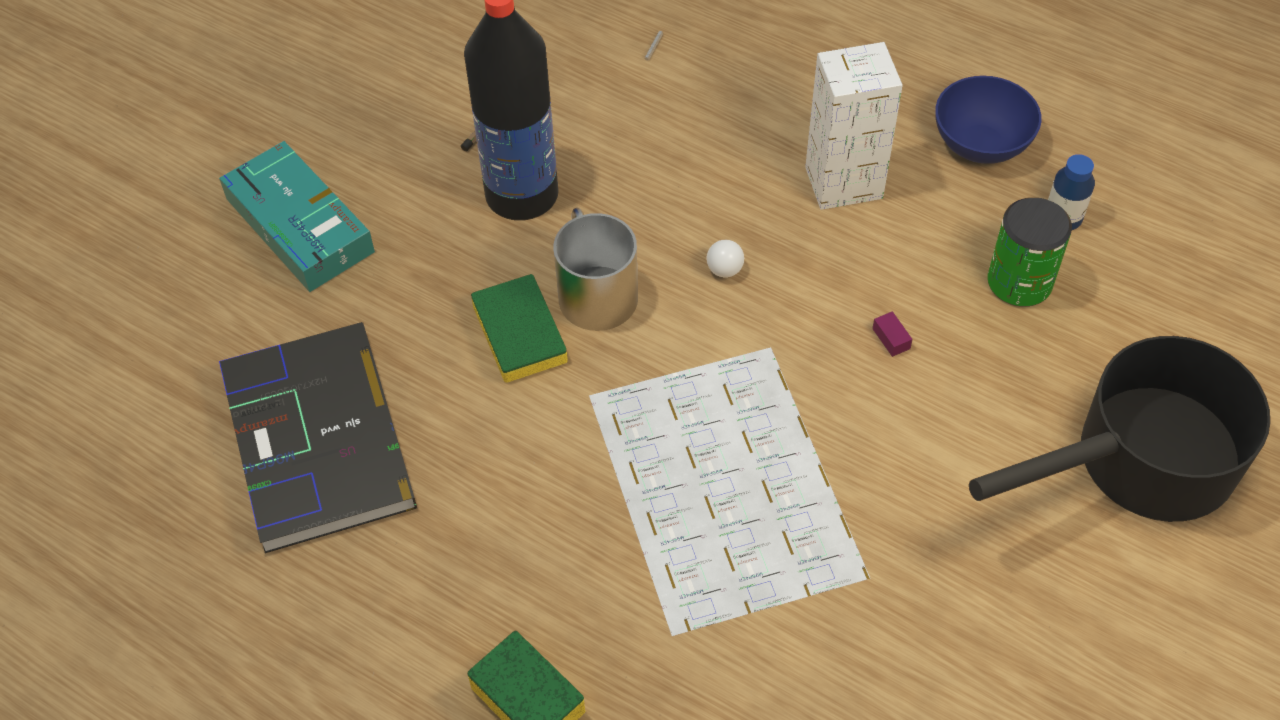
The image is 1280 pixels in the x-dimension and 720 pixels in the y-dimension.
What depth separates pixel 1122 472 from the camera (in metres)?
1.601

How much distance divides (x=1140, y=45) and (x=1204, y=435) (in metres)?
0.583

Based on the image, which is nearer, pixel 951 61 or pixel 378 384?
pixel 378 384

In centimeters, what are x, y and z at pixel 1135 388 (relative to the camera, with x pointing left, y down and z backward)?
(-53.6, 3.1, -171.8)

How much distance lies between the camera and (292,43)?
204.0cm

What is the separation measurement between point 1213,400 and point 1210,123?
42.5cm

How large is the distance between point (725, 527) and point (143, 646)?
59.4 centimetres

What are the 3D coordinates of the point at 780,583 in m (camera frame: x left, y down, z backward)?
(-0.142, 0.225, -1.600)

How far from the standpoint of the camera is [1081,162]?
1.787 metres

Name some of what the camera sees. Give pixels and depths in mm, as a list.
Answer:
- bowl [987, 118]: 1941 mm
- can [1029, 251]: 1704 mm

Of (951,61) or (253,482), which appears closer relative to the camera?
(253,482)

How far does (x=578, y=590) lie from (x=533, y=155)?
501 millimetres

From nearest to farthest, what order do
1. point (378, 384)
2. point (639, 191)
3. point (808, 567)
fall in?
point (808, 567)
point (378, 384)
point (639, 191)

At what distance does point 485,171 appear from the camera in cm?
182.4

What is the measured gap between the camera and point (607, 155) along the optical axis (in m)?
1.925

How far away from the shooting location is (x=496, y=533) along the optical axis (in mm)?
1637

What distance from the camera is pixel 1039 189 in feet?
6.183

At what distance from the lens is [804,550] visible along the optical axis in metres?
1.620
